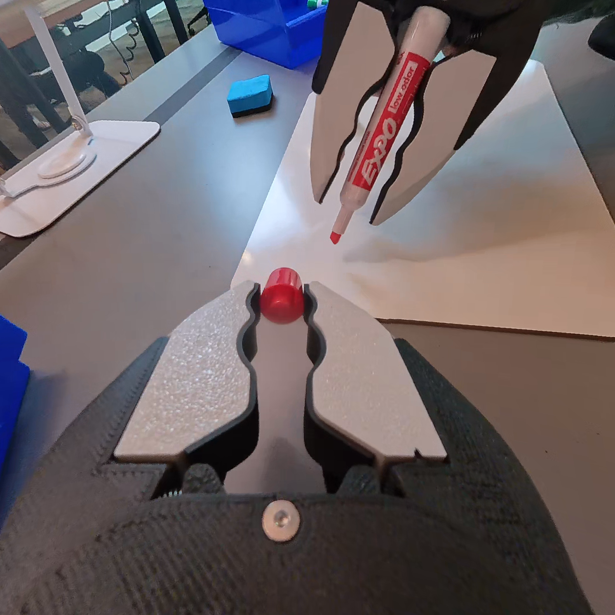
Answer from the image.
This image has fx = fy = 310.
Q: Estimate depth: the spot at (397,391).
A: 80 mm
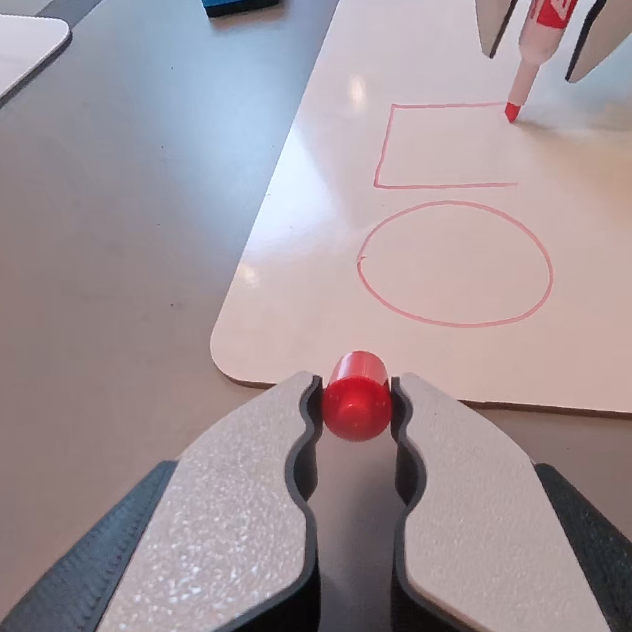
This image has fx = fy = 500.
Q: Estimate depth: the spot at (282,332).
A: 201 mm
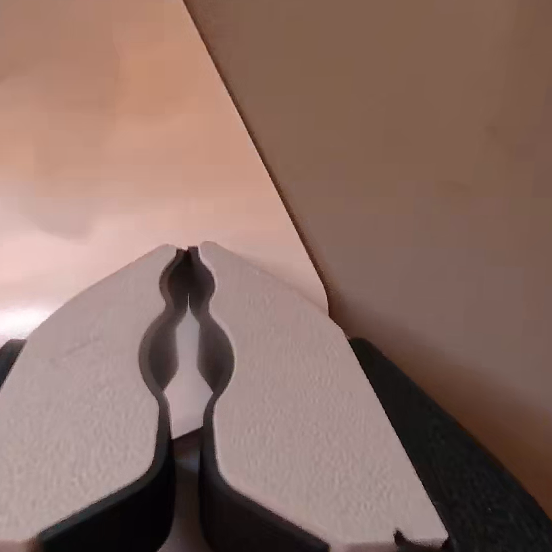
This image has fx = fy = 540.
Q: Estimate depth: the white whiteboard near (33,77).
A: 160 mm
